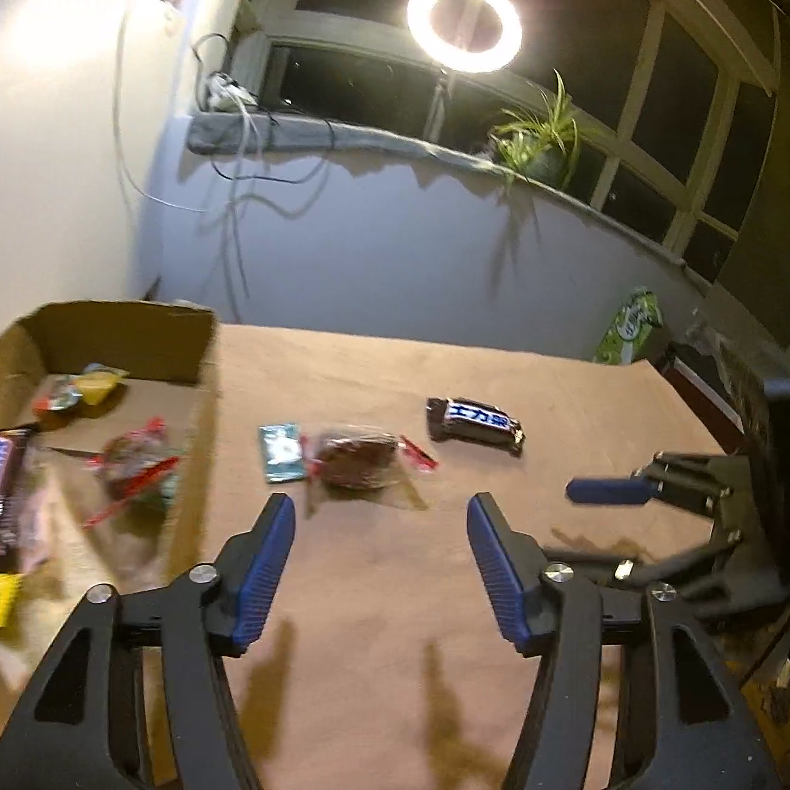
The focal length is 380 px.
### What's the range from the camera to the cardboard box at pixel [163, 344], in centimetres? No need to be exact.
23 centimetres

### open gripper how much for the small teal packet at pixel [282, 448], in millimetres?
25 millimetres

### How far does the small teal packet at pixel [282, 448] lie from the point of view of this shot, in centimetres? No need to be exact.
23 centimetres

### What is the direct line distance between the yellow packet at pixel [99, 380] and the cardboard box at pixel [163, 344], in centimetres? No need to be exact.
5 centimetres

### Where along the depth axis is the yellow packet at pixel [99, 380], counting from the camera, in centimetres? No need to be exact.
20 centimetres

